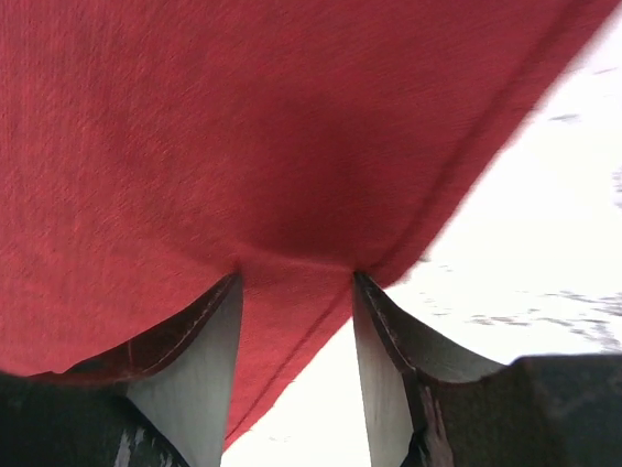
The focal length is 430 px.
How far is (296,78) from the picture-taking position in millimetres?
105

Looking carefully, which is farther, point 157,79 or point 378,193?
point 378,193

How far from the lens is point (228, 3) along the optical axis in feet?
0.307

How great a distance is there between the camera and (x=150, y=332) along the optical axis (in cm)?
9.5

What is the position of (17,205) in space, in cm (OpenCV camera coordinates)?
(-9.4, -0.9, 13.7)

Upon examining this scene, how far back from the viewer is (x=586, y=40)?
97mm

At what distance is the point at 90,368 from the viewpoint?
0.073 meters

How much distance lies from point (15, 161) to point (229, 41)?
77 mm

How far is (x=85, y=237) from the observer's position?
0.476 feet

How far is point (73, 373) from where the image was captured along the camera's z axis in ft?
0.225

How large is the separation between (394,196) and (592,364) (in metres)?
0.099

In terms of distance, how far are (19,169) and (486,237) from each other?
0.147 meters

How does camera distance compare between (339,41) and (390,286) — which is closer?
(339,41)

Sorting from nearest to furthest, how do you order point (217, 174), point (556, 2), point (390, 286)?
point (556, 2) < point (217, 174) < point (390, 286)

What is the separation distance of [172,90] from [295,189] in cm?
4.3

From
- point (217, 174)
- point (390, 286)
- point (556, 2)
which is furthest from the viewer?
point (390, 286)

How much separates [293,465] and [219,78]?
27.3 cm

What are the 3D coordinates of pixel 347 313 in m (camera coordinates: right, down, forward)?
(0.014, 0.031, 0.171)

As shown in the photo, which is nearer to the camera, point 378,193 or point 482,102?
point 482,102

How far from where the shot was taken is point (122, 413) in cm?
5.8

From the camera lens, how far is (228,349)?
12.6cm

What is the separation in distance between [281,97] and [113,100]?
0.143 ft

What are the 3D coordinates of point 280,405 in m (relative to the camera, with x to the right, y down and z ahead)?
(-0.016, 0.092, 0.233)
